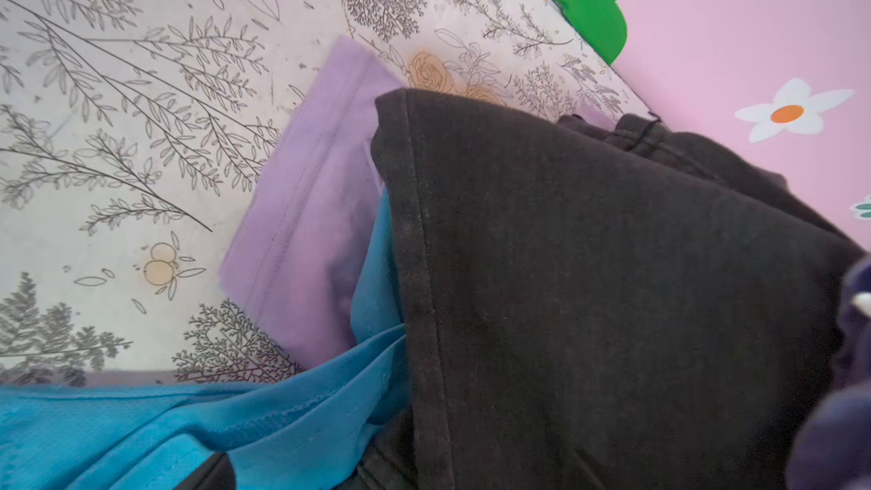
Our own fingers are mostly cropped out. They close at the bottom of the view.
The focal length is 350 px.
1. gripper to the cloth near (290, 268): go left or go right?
left
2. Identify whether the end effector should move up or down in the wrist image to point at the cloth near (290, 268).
up
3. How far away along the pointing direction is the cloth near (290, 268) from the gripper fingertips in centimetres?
about 8.0cm
